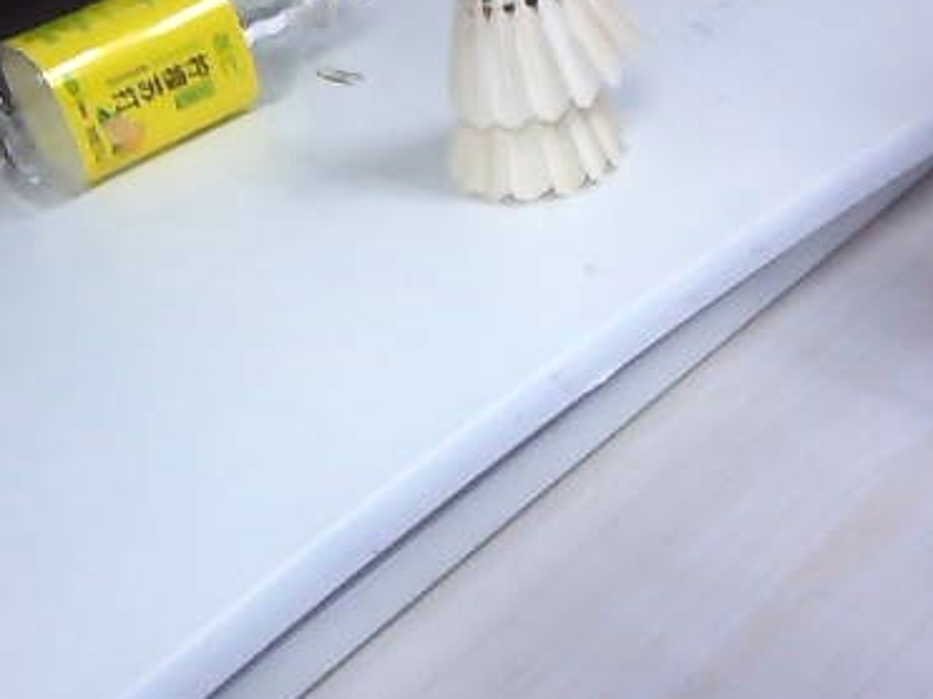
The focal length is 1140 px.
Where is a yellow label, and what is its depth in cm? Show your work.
Position in the image: (147, 66)
Edge pixels: (61, 106), (237, 21)
Span in pixels = sqrt((237 - 61)^2 + (106 - 21)^2) = 195 px
Physical span: about 8.0 cm
Depth = focal length * physical span / span in pixels = 1140 * 8.0 / 195 = 46.8 cm
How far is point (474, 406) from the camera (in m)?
0.300
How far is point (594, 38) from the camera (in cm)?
36.4
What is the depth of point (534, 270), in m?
0.346
